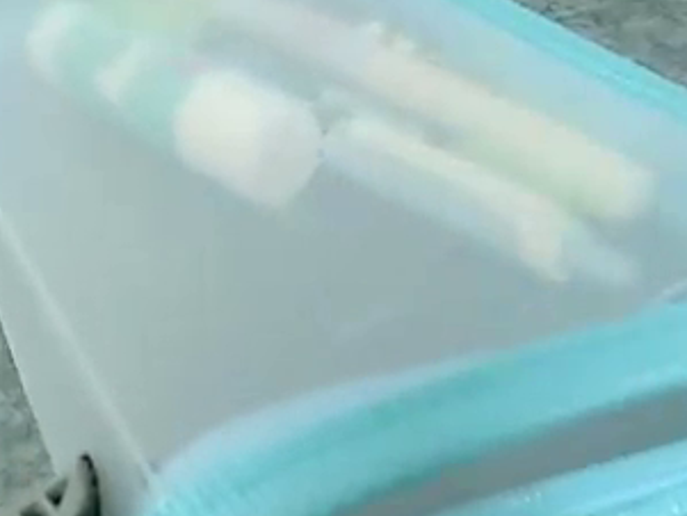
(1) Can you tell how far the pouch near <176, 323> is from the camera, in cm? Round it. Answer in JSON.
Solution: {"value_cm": 17}
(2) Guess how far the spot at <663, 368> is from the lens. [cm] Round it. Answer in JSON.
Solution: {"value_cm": 12}
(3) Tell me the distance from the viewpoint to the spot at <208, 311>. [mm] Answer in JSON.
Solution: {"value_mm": 178}
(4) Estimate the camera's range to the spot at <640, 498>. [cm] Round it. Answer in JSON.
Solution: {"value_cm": 13}
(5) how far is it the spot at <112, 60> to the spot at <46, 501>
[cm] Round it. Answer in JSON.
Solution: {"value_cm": 13}
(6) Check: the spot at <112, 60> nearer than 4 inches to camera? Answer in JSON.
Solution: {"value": false}
